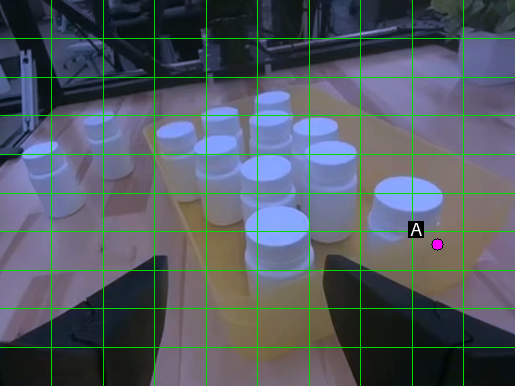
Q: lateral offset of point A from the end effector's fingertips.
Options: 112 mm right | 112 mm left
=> 112 mm right
